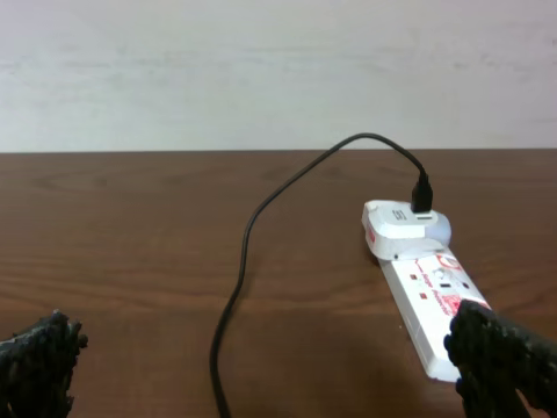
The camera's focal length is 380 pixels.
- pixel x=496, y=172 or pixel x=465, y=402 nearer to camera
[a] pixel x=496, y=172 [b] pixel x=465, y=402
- [b]
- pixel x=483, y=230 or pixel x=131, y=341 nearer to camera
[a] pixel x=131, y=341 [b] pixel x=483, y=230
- [a]
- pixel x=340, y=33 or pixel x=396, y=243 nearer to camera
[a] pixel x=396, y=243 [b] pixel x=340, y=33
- [a]
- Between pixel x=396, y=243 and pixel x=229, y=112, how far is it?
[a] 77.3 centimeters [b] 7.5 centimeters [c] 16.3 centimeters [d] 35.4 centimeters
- [d]
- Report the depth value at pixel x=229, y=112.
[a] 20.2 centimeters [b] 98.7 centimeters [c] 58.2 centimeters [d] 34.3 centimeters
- [c]
